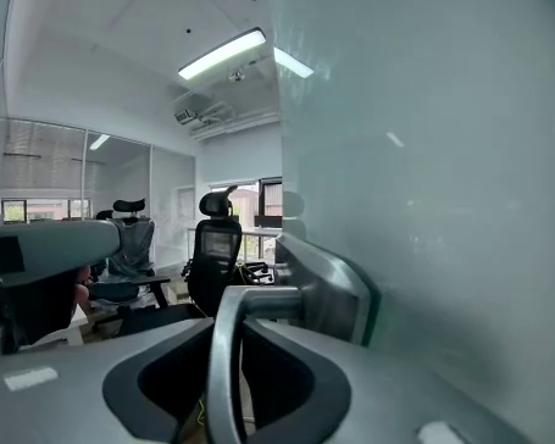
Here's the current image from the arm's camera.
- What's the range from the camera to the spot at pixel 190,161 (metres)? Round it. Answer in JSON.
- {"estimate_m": 3.9}
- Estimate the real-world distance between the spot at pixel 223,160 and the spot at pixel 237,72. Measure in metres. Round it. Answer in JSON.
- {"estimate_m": 2.2}
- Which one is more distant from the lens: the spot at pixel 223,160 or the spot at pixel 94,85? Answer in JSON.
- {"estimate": "spot at pixel 223,160"}
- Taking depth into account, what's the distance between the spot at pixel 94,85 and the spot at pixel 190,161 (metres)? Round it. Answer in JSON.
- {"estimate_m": 2.5}
